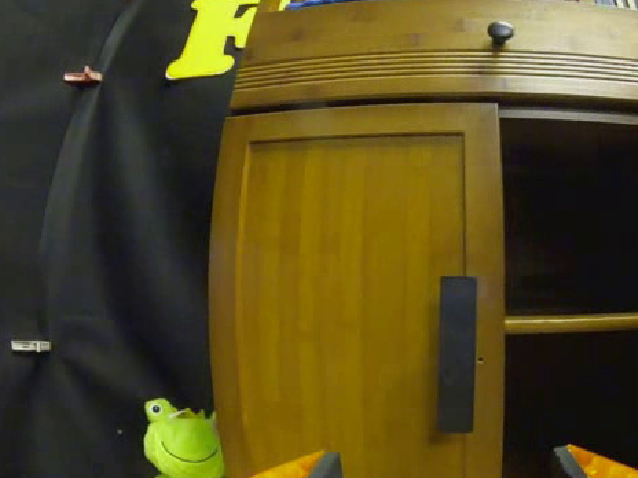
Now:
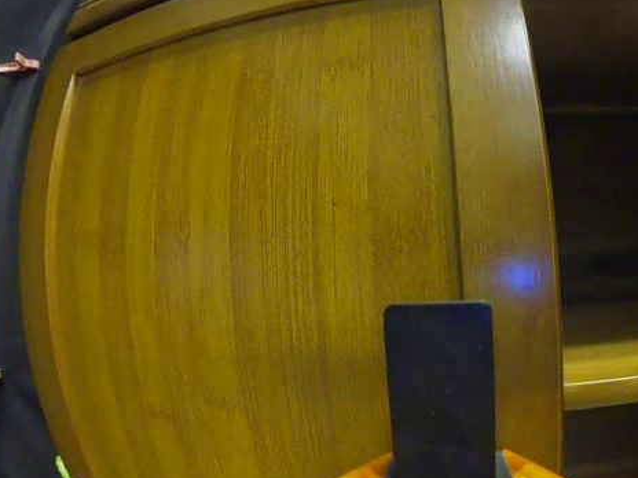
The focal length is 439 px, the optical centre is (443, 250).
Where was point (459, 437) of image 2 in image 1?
[460, 326]
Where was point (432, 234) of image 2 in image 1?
[452, 252]
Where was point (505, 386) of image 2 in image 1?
[478, 317]
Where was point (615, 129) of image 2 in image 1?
[571, 185]
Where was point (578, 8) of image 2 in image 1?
[539, 132]
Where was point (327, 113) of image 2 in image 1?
[410, 195]
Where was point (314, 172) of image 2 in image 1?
[403, 221]
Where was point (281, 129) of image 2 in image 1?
[388, 200]
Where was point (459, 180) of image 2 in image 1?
[465, 230]
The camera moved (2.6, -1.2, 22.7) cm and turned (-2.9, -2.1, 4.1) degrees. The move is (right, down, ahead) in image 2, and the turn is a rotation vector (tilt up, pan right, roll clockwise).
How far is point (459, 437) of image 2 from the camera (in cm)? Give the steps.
Match in image 1: (460, 326)
Lens distortion: too large to triangulate
Depth by eye ≈ 11.7 cm
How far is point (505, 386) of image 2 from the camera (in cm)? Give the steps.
Match in image 1: (478, 317)
Lens distortion: too large to triangulate
Depth by eye ≈ 15.3 cm
